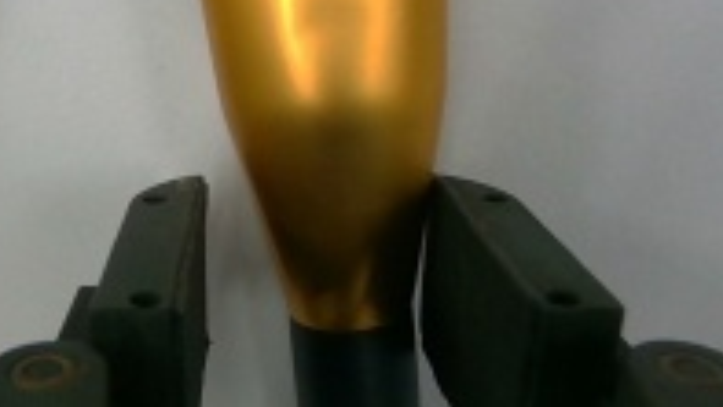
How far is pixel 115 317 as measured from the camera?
0.225 ft

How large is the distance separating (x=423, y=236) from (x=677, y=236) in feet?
0.14

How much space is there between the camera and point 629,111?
116mm

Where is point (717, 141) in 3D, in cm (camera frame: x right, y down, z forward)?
(4.9, -0.9, 11.7)

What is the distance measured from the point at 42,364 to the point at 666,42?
0.297ft

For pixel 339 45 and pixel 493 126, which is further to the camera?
pixel 493 126

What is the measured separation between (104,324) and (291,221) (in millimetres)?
28

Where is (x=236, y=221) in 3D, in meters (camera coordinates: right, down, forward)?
(-0.019, 0.003, 0.118)

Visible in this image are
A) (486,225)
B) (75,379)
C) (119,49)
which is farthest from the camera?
(119,49)

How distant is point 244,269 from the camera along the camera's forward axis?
0.389 ft

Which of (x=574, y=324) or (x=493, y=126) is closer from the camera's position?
(x=574, y=324)

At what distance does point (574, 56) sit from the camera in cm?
11.4

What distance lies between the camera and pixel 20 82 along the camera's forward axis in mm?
111

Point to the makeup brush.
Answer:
(339, 115)

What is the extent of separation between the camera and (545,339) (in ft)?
0.24

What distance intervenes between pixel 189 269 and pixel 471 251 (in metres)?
0.03

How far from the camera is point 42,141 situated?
11.4cm

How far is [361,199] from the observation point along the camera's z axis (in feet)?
0.29
